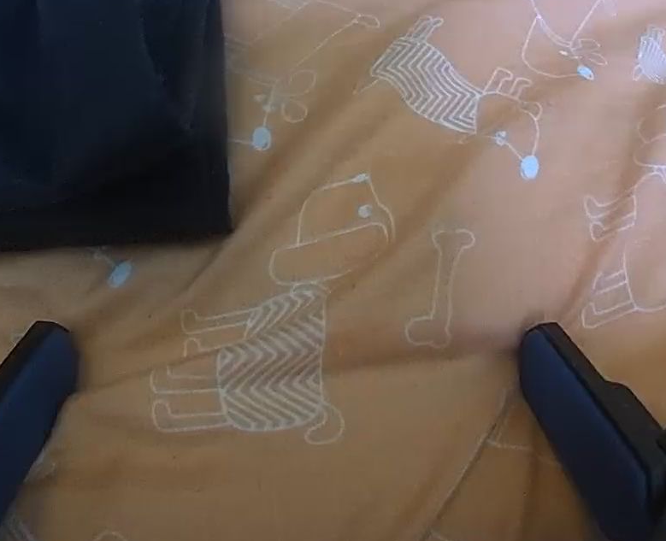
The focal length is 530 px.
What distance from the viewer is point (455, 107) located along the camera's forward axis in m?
0.126

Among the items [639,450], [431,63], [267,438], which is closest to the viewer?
[639,450]

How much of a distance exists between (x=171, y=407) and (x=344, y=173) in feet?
0.205

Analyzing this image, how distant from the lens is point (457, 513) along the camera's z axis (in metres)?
0.084

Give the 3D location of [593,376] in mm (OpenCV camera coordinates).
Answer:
(46, 20, 84)

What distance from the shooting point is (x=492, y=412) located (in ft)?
0.305

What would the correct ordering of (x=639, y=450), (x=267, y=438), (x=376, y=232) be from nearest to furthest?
1. (x=639, y=450)
2. (x=267, y=438)
3. (x=376, y=232)

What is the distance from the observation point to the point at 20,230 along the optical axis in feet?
0.313

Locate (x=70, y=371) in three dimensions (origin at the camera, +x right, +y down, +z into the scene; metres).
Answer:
(-0.051, 0.022, 0.093)

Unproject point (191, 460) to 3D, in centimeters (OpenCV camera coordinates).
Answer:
(-2.4, 3.4, 8.6)

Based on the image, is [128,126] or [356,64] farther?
[356,64]

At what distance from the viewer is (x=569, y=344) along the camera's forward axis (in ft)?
0.302

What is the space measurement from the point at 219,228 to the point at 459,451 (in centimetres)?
6.4

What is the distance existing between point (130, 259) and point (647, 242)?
0.119 meters

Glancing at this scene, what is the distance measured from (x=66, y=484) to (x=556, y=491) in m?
0.089

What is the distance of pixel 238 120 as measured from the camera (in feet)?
0.420

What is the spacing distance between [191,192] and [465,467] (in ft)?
0.244

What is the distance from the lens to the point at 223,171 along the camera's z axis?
0.353 feet

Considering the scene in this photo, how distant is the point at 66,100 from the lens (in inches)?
3.21

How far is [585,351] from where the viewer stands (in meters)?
0.098

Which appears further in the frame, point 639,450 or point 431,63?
point 431,63

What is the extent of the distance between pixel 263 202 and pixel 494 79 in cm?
7.2

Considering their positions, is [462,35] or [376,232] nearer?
[376,232]
